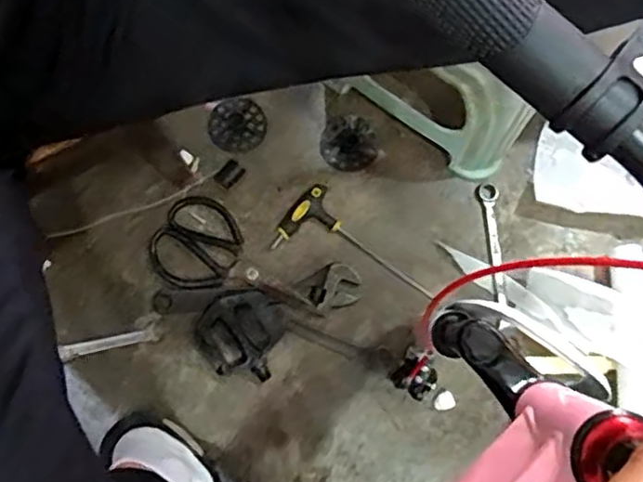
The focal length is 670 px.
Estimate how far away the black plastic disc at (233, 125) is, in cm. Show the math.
Endpoints: (206, 127), (268, 127)
True span ≈ 8.1 cm
Span in the image = 268 − 206 = 62 px
Distance = focal length × true span / span in the image = 670 × 8.1 / 62 = 87.5 cm
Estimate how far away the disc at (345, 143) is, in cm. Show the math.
Endpoints: (319, 144), (378, 144)
True span ≈ 7.7 cm
Span in the image = 378 − 319 = 59 px
Distance = focal length × true span / span in the image = 670 × 7.7 / 59 = 87.4 cm
